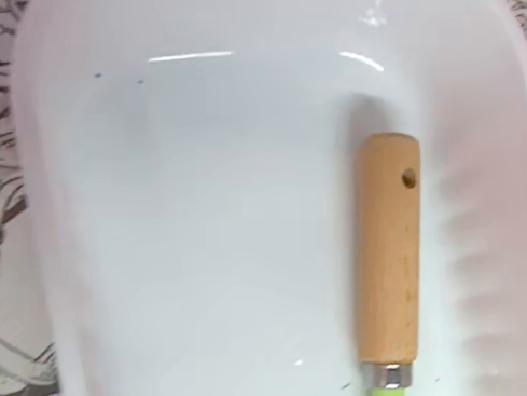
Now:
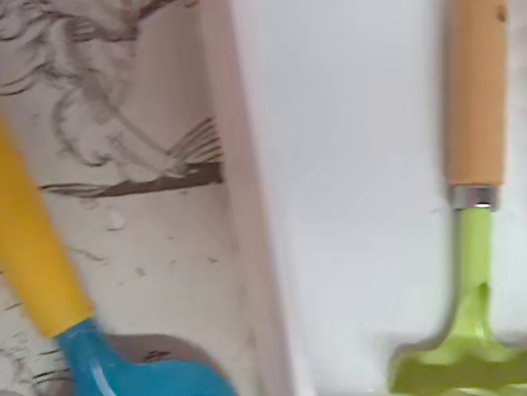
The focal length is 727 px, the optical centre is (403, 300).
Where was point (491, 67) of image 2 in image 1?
[398, 236]
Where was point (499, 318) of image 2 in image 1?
out of view
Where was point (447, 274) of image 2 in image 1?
out of view
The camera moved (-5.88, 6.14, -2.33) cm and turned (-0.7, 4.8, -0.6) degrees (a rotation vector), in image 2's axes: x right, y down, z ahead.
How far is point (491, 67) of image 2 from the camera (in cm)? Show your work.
In image 1: (398, 236)
Lens distortion: small, but non-square pixels can throw off triangulation
Estimated depth ≈ 28.8 cm
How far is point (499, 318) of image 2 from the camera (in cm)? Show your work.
In image 1: out of view, so can't triangulate
Estimated depth ≈ 31.3 cm
